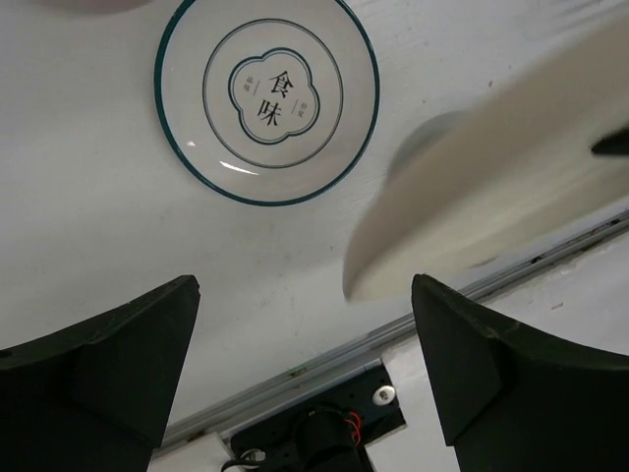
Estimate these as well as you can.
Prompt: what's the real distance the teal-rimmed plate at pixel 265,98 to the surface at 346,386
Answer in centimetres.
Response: 32.8

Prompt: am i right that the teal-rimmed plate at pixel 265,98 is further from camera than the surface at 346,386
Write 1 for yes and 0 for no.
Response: 0

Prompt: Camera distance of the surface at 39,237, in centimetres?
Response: 31.5

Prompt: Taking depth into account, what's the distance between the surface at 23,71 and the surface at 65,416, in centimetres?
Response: 30.3

